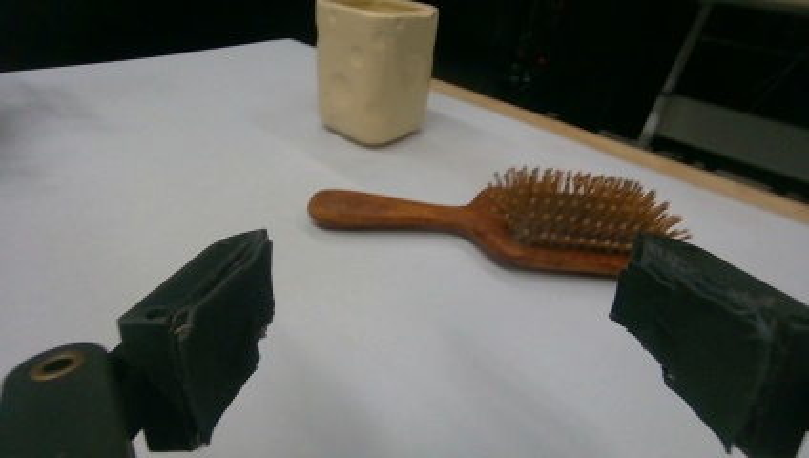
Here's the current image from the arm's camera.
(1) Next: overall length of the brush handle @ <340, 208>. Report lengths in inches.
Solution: 4.0
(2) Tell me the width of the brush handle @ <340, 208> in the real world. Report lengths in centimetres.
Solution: 2.0
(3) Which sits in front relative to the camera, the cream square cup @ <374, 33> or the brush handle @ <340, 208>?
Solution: brush handle
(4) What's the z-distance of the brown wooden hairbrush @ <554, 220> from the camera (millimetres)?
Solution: 255
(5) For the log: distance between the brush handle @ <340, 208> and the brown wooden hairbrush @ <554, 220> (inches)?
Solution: 5.3
